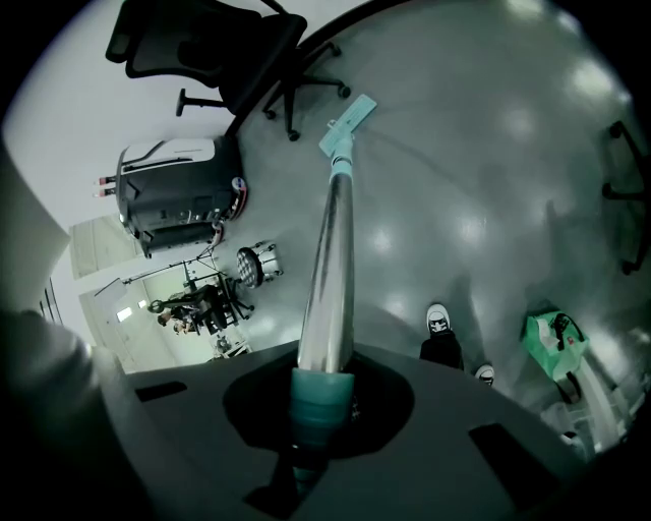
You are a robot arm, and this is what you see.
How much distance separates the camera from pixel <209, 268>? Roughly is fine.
237 centimeters
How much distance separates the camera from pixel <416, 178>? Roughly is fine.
56 centimeters
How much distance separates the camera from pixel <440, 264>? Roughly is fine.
59 centimeters
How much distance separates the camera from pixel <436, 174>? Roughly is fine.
51 centimeters
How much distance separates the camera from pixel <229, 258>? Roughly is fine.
189 centimeters
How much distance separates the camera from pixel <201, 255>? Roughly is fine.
186 centimeters
